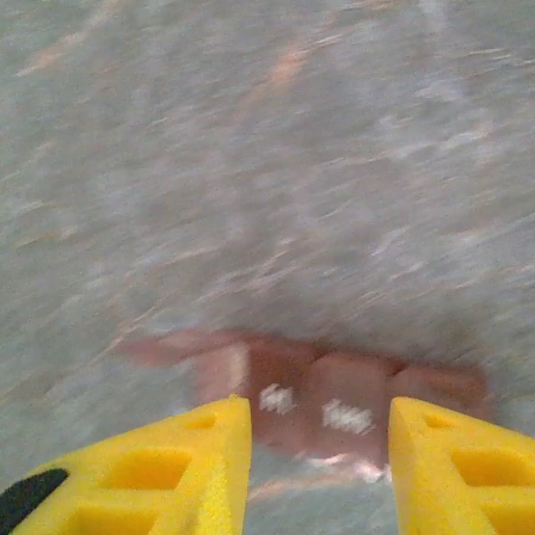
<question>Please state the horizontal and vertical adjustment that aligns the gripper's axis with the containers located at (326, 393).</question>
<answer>right: 0.2cm, down: 4.5cm</answer>
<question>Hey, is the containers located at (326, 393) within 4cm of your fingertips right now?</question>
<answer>nope</answer>
